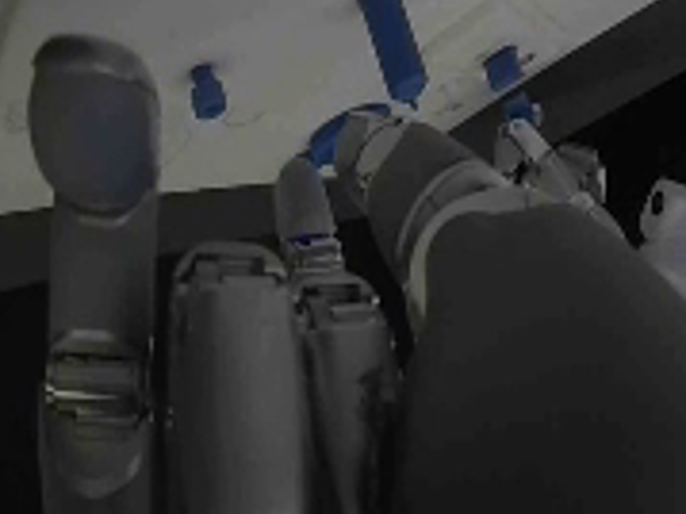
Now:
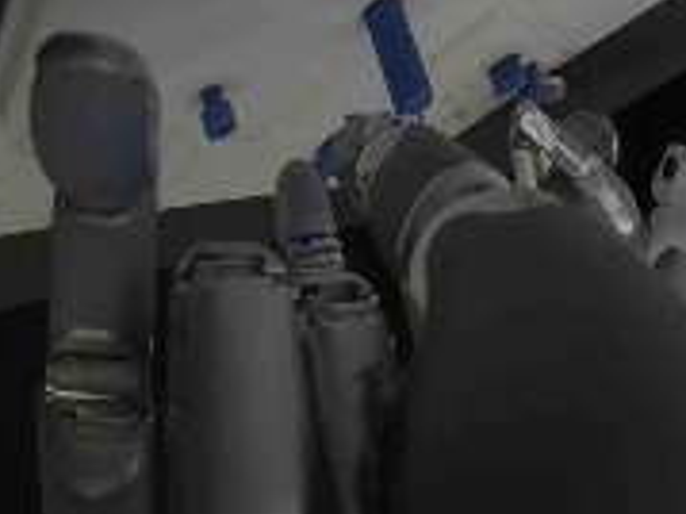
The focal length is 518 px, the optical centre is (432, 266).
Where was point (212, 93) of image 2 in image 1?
[203, 72]
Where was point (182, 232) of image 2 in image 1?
[178, 225]
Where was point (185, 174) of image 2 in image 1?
[176, 156]
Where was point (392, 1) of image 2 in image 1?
out of view
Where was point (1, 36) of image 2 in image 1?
out of view
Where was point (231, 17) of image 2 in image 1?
out of view
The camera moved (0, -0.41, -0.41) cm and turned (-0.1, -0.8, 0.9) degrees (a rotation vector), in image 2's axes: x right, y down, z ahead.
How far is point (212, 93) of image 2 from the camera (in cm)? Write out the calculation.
In image 1: (203, 72)
Lens distortion: too large to triangulate
Depth by eye ≈ 18.0 cm
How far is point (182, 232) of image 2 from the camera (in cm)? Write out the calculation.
In image 1: (178, 225)
Lens distortion: too large to triangulate
Depth by eye ≈ 34.3 cm
